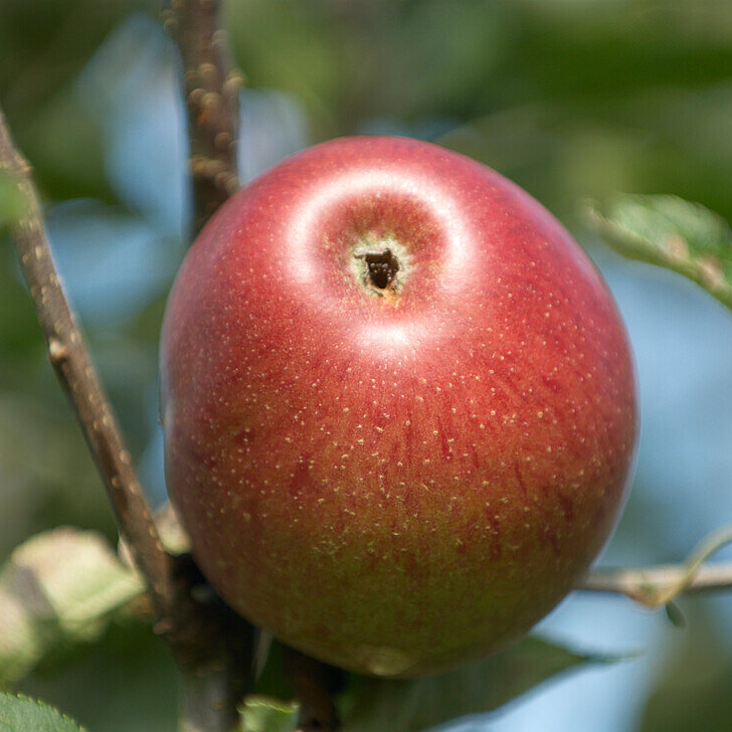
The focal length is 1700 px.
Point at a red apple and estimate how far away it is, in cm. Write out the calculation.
Location: (394, 404)
Opposite edges: (358, 137), (433, 670)
Span in the image = sqrt((433 - 358)^2 + (670 - 137)^2) = 538 px
Physical span: about 7.1 cm
Distance = focal length * physical span / span in the image = 1700 * 7.1 / 538 = 22.4 cm
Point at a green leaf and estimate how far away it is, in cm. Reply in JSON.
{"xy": [708, 270], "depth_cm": 26.5}
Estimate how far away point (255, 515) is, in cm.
22.1
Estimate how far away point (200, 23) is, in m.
0.24
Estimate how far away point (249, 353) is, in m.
0.22
